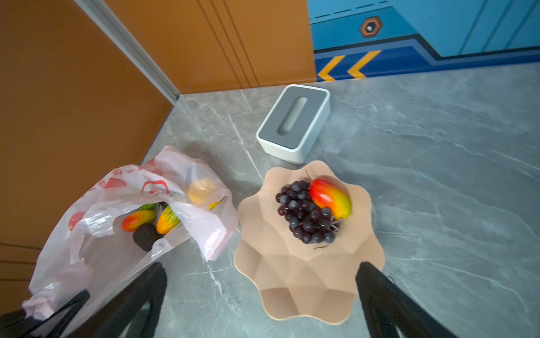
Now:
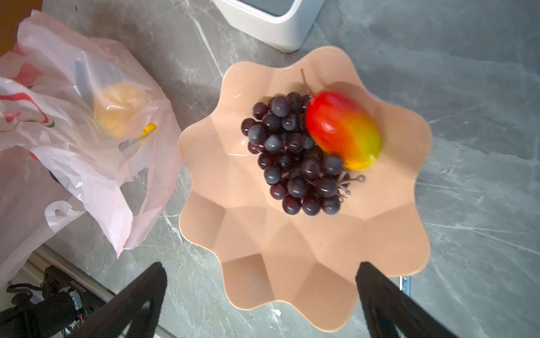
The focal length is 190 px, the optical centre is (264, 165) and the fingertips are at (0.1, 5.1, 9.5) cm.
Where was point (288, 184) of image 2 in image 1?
[303, 225]
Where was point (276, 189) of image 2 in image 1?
[296, 231]
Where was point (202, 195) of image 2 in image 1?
[248, 242]
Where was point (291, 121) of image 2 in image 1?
[302, 194]
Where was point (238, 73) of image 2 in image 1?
[274, 172]
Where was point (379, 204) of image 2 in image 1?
[357, 240]
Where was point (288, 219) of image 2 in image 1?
[304, 263]
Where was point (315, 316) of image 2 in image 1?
[327, 316]
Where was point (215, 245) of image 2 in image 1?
[255, 277]
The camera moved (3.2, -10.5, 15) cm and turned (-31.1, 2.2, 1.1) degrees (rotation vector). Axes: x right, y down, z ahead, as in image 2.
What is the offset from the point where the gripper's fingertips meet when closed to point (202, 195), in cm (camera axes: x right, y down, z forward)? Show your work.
Same point in image 1: (248, 242)
Lens distortion: small, but non-square pixels can throw off triangulation
Depth by eye ~ 24.1 cm
Right of the camera ~ -7.8 cm
Down from the camera ~ 3.6 cm
From the fingertips = (right, down, depth) - fingertips = (-7.8, 3.6, 24.1) - (0.1, 5.1, 9.5) = (-7.9, -1.5, 14.6) cm
Between the fingers? no
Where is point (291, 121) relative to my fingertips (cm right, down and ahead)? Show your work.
Same point in image 1: (302, 194)
Lens distortion: small, but non-square pixels can throw off triangulation
Depth by eye ~ 18.8 cm
Right of the camera ~ 2.7 cm
Down from the camera ~ -4.0 cm
From the fingertips = (right, down, depth) - fingertips = (2.7, -4.0, 18.8) - (0.1, 5.1, 9.5) = (2.6, -9.1, 9.3) cm
Between the fingers? no
